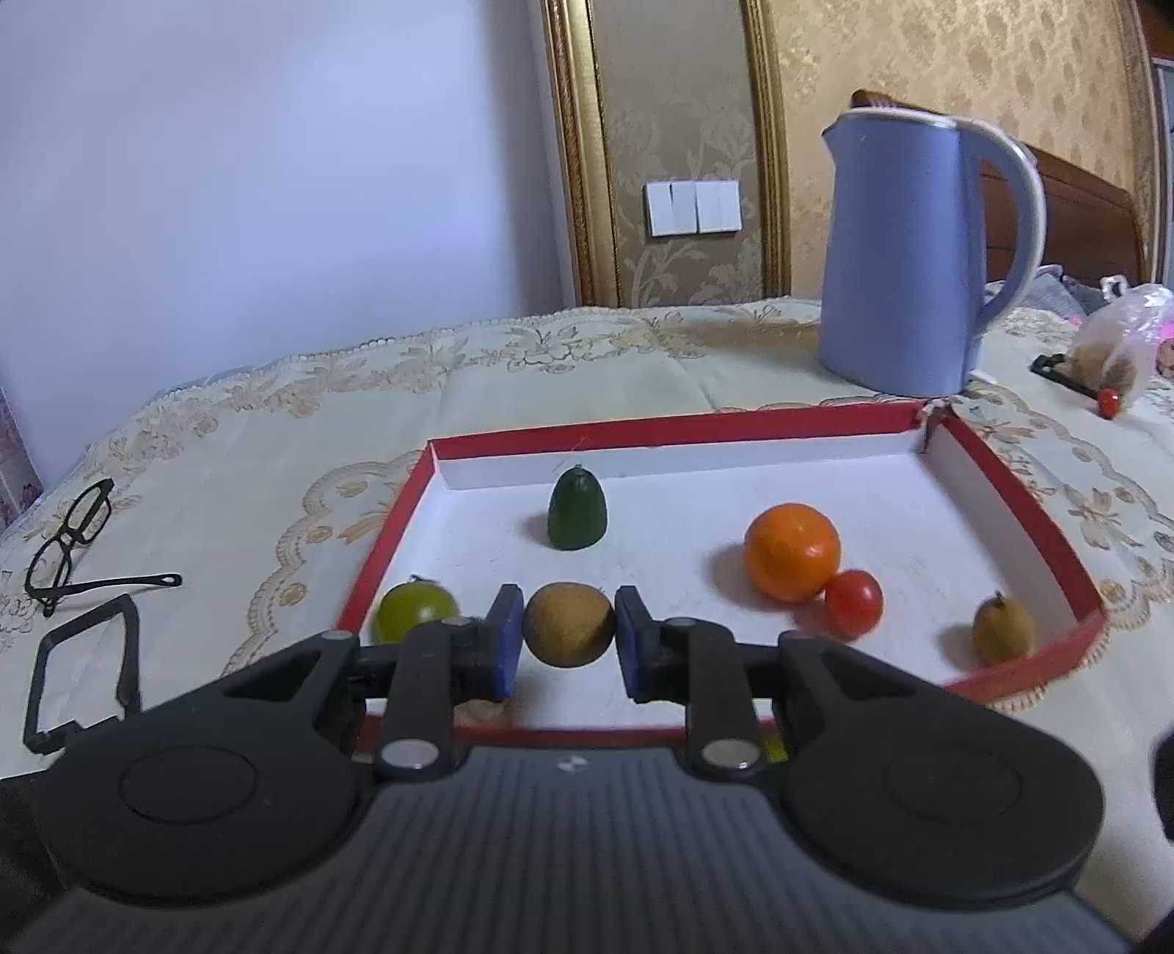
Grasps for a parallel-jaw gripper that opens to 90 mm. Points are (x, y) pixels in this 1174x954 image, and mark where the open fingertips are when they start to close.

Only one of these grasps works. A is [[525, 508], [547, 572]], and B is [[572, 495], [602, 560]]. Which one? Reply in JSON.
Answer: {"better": "B", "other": "slips"}

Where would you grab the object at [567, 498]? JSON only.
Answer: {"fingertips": [[532, 503], [630, 553]]}

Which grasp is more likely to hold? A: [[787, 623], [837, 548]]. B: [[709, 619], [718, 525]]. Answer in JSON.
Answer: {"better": "A", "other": "misses"}

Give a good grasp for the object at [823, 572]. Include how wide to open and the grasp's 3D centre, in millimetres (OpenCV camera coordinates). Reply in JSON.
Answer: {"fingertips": [[734, 547], [900, 624]], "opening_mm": 86, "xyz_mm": [106, 52, 218]}

